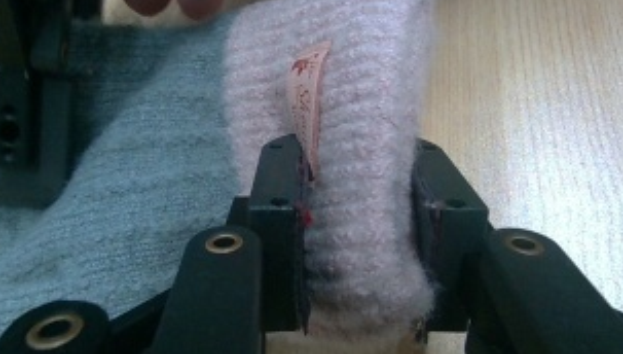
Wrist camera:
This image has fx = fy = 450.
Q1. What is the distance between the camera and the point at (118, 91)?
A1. 5.4 in

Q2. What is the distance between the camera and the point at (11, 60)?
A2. 3.6 in

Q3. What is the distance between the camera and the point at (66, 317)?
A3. 2.3 in

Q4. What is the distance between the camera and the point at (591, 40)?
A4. 5.3 in

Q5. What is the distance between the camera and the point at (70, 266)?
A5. 4.4 in

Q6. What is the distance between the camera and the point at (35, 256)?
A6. 4.5 in

